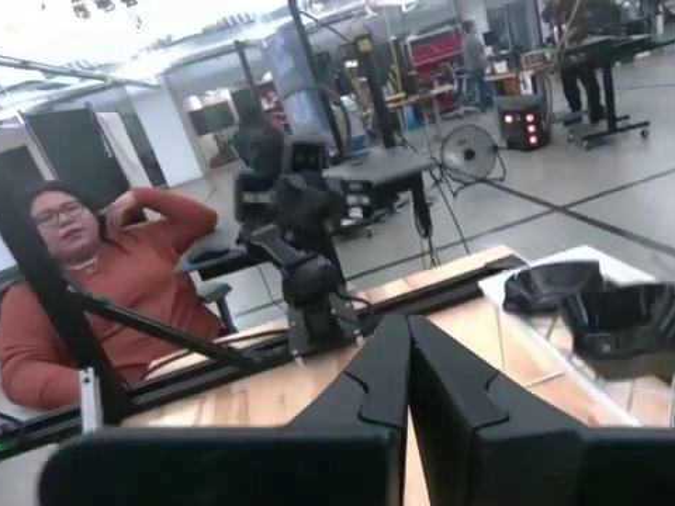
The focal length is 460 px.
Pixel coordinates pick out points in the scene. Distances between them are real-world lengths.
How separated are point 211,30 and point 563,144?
144.17 inches

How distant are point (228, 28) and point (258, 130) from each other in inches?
162.44

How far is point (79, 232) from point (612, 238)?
2.831 metres

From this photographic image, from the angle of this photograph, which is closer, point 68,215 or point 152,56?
point 68,215

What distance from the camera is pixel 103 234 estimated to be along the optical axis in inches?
48.91

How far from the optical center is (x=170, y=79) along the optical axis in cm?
421.1

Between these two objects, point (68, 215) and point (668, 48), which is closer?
point (68, 215)

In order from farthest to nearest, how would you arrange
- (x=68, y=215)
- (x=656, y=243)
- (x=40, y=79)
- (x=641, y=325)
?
(x=40, y=79) > (x=656, y=243) > (x=68, y=215) > (x=641, y=325)

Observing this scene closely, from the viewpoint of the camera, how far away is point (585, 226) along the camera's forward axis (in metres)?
2.968

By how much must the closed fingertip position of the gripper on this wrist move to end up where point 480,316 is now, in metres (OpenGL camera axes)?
(0.214, -0.084, -0.614)

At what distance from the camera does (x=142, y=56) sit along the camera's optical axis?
4.161 m

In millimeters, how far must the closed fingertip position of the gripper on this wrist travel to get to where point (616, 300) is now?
316

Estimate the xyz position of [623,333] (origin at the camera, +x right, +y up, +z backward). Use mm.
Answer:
(215, -61, -327)

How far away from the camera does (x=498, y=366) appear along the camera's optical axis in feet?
1.962

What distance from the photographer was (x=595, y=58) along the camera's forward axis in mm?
4433

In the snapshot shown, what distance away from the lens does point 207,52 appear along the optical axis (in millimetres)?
4199

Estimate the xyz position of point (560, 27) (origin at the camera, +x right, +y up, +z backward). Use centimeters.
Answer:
(223.4, 226.0, -442.7)

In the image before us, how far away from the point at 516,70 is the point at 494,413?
17.129 ft

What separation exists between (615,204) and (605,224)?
14.00 inches

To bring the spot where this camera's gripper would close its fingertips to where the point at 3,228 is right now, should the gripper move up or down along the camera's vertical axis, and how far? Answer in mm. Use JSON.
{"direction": "up", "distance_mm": 51}

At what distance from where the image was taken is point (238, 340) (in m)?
0.837

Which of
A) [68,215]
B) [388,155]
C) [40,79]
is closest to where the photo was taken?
[68,215]

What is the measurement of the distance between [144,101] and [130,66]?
0.318 metres

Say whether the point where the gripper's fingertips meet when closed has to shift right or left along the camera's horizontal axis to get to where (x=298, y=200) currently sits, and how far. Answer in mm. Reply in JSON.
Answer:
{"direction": "left", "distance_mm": 61}

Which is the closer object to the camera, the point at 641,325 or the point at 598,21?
the point at 641,325

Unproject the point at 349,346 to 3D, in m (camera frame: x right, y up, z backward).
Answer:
(0.021, -0.154, -0.749)

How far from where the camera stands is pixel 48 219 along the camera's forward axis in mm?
1116
